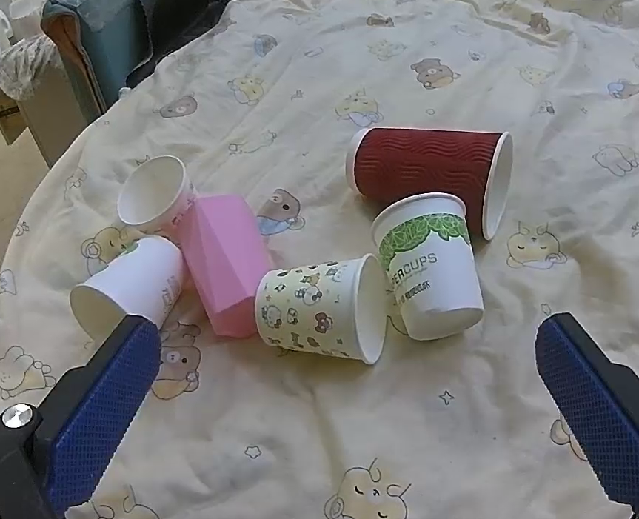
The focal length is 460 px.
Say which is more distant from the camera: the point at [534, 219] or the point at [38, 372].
the point at [534, 219]
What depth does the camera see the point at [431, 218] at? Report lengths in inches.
11.5 inches
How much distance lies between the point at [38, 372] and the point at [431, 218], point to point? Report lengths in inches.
12.4 inches
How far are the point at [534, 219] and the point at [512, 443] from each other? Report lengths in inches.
7.8 inches
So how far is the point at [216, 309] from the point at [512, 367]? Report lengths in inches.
7.8 inches
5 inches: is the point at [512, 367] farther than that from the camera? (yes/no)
yes
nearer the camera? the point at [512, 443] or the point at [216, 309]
the point at [512, 443]
